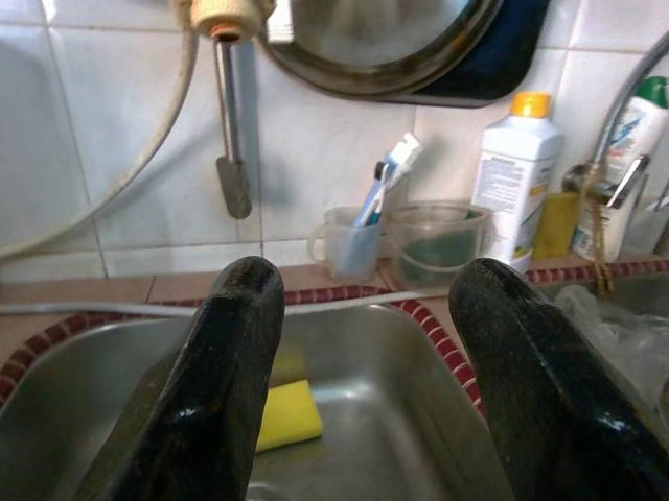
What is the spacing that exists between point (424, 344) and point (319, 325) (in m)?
0.122

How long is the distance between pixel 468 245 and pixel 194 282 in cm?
32.3

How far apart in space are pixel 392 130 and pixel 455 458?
360 mm

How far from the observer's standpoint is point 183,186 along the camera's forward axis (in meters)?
0.474

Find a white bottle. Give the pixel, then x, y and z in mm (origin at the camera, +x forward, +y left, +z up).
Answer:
(514, 177), at (468, -204, 82)

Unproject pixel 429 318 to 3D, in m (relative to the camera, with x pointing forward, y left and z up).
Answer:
(0.458, -0.104, -0.075)

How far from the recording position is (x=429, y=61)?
412 millimetres

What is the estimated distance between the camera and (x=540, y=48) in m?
0.507

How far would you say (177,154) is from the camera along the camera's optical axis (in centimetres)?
45.7

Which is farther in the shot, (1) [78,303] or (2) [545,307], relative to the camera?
(1) [78,303]

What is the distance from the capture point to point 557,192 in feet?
1.958

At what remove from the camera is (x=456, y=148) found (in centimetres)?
53.3

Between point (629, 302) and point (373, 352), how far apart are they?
399 millimetres

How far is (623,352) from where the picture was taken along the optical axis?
558 millimetres

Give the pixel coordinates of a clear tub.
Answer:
(434,240)

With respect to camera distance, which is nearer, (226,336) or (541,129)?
(226,336)

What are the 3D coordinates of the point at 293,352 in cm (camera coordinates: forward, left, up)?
(49.9, 4.8, -12.1)

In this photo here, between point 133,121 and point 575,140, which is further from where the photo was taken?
point 575,140

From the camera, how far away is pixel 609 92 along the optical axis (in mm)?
547
